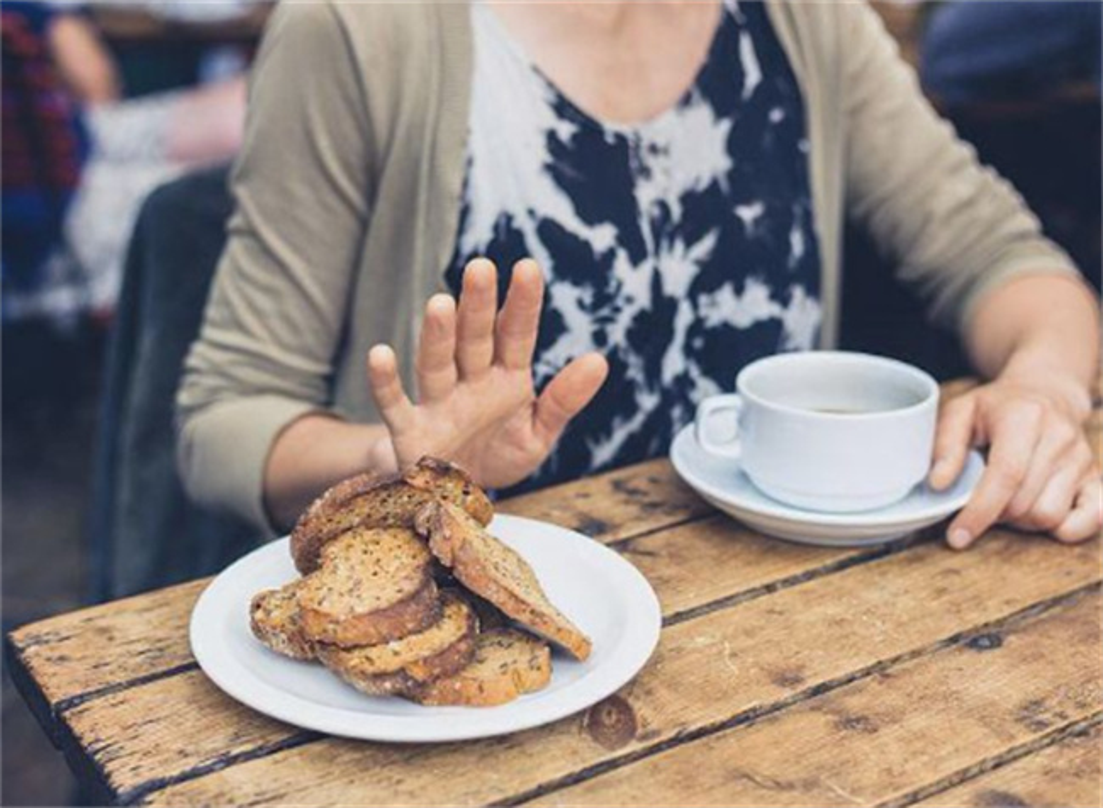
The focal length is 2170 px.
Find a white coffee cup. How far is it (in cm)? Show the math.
Location: (827, 428)
Opposite edges: (696, 425), (934, 432)
Span in the image = √((934 - 696)² + (432 - 425)²) = 238 px
Actual span ≈ 12.0 cm
Distance from the camera = focal length × actual span / span in the image = 2170 × 12.0 / 238 = 109.4 cm
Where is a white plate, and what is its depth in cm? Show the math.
Location: (401, 720)
Opposite edges: (201, 666), (659, 625)
Span in the image = √((659 - 201)² + (666 - 625)²) = 460 px
Actual span ≈ 20.4 cm
Distance from the camera = focal length × actual span / span in the image = 2170 × 20.4 / 460 = 96.2 cm
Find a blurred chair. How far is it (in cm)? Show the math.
Location: (148, 392)
Opposite edges: (141, 589), (175, 182)
Span in the image = √((175 - 141)² + (589 - 182)²) = 408 px
Actual span ≈ 30.2 cm
Distance from the camera = focal length × actual span / span in the image = 2170 × 30.2 / 408 = 160.6 cm
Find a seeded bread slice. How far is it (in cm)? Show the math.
Location: (382, 505)
Opposite edges: (292, 532), (470, 479)
Span in the image = √((470 - 292)² + (532 - 479)²) = 186 px
Actual span ≈ 8.6 cm
Distance from the camera = focal length × actual span / span in the image = 2170 × 8.6 / 186 = 100.3 cm
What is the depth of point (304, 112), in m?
1.301
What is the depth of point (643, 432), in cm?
141.5
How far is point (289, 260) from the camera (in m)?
1.312
